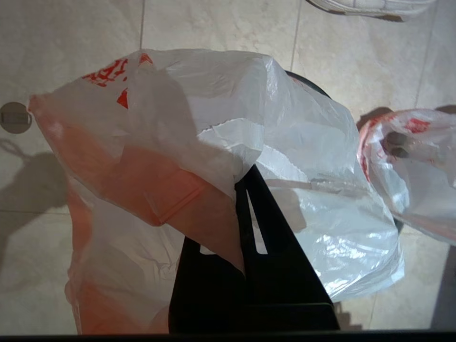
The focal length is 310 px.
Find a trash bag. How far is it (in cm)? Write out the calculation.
Position in the image: (429, 153)
Opposite edges: (430, 110), (430, 235)
Span in the image = 235 − 110 = 125 px
Actual span ≈ 22.3 cm
Distance = focal length × actual span / span in the image = 310 × 22.3 / 125 = 55.3 cm
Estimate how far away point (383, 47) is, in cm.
65.1
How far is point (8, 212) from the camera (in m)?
0.606
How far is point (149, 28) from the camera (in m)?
0.571
